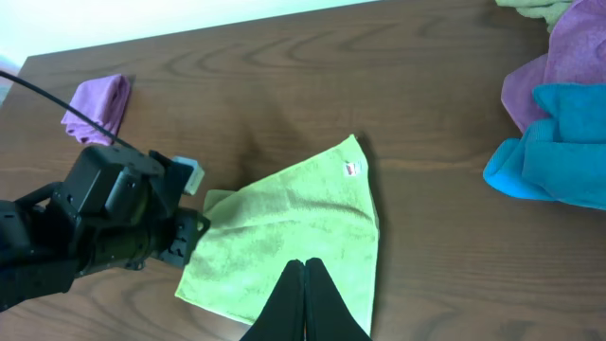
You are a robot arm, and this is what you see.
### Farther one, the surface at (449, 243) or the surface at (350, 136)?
The surface at (350, 136).

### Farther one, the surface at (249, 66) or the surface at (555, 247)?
The surface at (249, 66).

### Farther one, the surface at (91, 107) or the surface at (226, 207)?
The surface at (91, 107).

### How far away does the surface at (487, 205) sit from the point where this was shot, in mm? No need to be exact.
Roughly 397 mm.

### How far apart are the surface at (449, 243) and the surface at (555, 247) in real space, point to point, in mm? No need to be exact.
Roughly 115 mm.

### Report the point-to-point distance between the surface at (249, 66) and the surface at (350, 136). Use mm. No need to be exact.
Roughly 265 mm.

